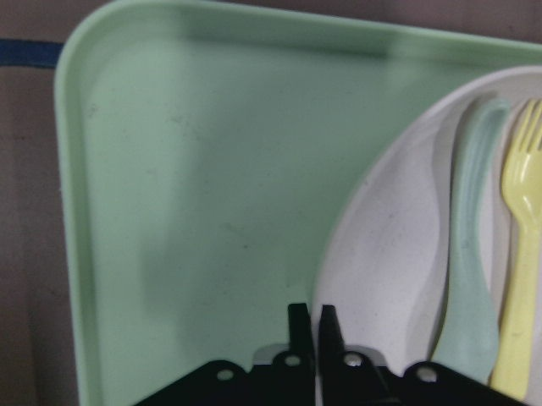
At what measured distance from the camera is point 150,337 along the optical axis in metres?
0.178

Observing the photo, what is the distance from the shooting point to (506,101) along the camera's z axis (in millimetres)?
168

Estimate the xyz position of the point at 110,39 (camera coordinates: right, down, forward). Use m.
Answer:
(-0.066, -0.064, 0.155)

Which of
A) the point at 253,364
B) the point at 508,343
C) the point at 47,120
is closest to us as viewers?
the point at 253,364

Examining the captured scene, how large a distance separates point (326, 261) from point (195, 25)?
0.112 m

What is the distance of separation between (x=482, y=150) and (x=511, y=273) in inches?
2.74

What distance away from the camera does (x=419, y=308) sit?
189 millimetres

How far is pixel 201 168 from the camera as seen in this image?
17.5cm

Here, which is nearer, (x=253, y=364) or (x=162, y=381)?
(x=253, y=364)

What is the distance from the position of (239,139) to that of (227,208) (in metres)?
0.032

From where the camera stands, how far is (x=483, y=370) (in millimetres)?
190

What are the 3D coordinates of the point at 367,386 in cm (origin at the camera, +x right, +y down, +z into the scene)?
(2.2, 4.5, 9.6)

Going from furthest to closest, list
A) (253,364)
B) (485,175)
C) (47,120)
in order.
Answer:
1. (485,175)
2. (47,120)
3. (253,364)

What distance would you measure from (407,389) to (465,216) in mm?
107

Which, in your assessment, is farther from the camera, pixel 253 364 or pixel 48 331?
pixel 48 331

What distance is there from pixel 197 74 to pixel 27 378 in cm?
14.6

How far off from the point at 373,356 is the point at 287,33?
0.137 metres

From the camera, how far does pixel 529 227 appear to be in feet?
0.633

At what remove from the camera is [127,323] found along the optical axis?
0.174 meters

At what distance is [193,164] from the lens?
174 millimetres

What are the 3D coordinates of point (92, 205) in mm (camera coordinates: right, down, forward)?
(-76, 1, 162)

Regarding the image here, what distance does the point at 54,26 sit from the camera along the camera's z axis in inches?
5.90

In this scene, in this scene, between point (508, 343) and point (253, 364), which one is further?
point (508, 343)
